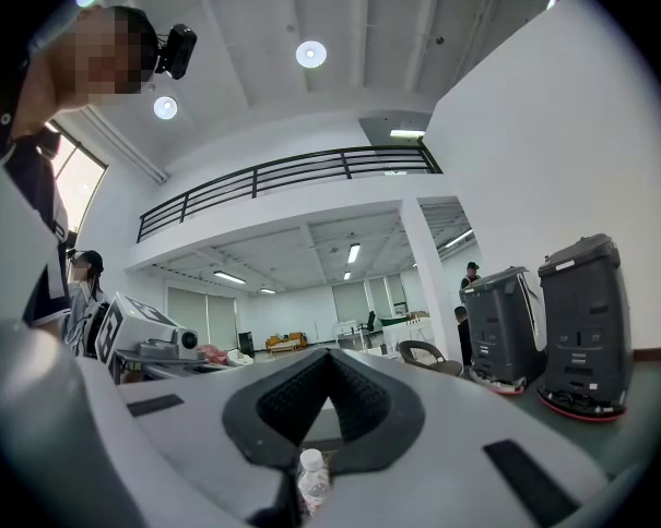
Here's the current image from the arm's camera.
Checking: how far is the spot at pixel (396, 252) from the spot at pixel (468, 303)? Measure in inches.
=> It comes to 128.0 inches.
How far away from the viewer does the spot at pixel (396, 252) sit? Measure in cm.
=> Looks like 440.3 centimeters.
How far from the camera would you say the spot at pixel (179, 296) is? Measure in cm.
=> About 338.3 centimeters.
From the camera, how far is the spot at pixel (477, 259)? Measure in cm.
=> 377.4 centimeters from the camera.
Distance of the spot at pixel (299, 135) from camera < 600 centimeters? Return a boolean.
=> True
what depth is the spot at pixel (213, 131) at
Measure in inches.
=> 103.7 inches, roughly.
